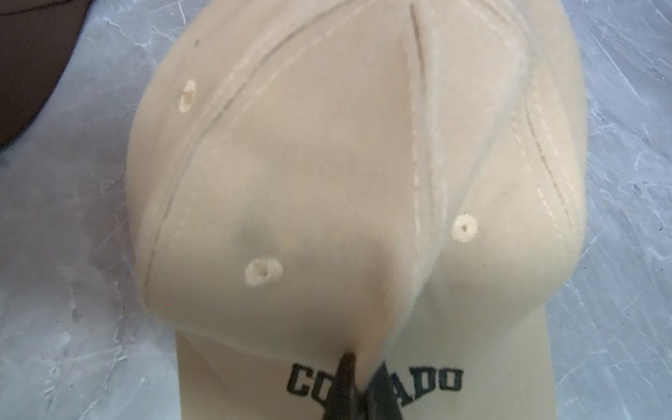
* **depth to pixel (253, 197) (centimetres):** 8
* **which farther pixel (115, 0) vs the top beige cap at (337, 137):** pixel (115, 0)
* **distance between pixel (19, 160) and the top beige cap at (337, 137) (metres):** 0.24
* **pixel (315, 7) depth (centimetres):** 7
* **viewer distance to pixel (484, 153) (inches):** 3
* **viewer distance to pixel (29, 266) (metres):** 0.20
